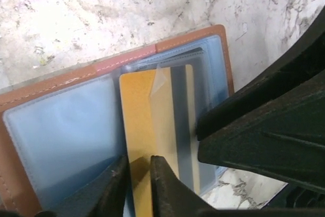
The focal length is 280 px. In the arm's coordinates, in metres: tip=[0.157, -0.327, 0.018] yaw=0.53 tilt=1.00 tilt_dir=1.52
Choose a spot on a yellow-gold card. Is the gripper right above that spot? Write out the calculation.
Yellow-gold card: at (146, 116)
Going straight down, the gripper lands at: (137, 161)
Error right in the image ~ 0.005 m
Error up in the image ~ 0.024 m
Image right, in the arm's axes = (cos(yaw), sin(yaw)) = (cos(0.53), sin(0.53)) = (0.863, 0.506)
Image up, in the arm's axes = (-sin(yaw), cos(yaw)) = (-0.506, 0.863)
Move = error right * image right + error up * image up = 0.005 * (0.863, 0.506) + 0.024 * (-0.506, 0.863) = (-0.008, 0.023) m
Target = tip + move = (0.157, -0.327) + (-0.008, 0.023) = (0.149, -0.304) m
Length of the move = sqrt((-0.008)**2 + 0.023**2) = 0.024 m
Lined up (within 0.02 m)? 0.024 >= 0.02, so no
